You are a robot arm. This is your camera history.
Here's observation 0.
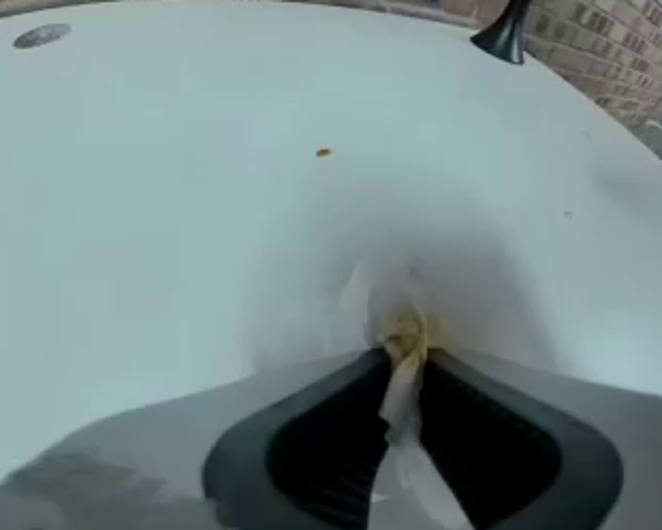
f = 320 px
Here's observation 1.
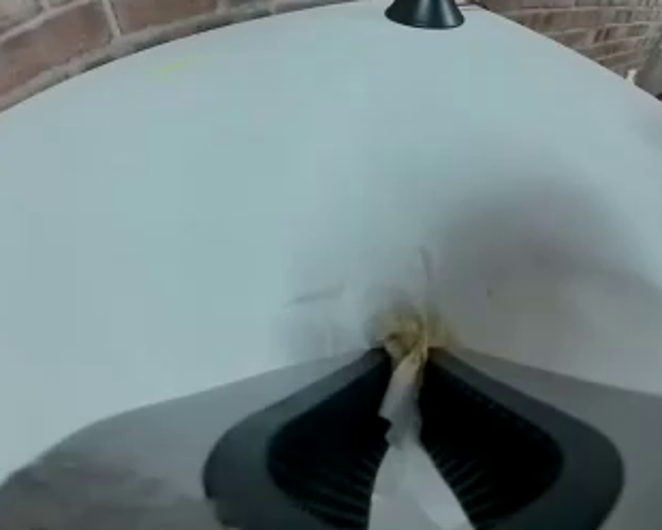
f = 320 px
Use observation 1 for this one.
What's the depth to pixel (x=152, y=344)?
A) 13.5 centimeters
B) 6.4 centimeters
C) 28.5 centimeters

A

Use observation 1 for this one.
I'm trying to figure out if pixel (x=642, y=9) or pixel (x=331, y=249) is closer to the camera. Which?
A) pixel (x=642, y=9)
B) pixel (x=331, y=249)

B

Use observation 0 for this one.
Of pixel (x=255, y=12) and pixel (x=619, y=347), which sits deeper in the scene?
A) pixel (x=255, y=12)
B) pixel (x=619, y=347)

A

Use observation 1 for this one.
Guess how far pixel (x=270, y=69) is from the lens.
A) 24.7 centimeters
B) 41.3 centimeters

A

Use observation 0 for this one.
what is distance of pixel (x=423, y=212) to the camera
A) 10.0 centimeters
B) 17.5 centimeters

B

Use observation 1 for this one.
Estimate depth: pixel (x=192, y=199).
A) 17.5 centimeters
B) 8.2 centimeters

A

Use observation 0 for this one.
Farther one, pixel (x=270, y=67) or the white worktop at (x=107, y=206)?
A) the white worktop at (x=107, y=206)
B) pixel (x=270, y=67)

B

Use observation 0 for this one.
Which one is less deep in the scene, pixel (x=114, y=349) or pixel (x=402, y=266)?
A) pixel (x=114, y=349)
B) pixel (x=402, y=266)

A

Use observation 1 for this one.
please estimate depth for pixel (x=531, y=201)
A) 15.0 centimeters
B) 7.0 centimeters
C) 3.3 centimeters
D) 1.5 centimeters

A

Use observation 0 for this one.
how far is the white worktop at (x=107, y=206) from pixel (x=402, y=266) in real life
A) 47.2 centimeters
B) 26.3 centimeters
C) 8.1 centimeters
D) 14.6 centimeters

D

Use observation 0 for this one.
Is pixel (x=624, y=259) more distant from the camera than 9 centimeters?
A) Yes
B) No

A

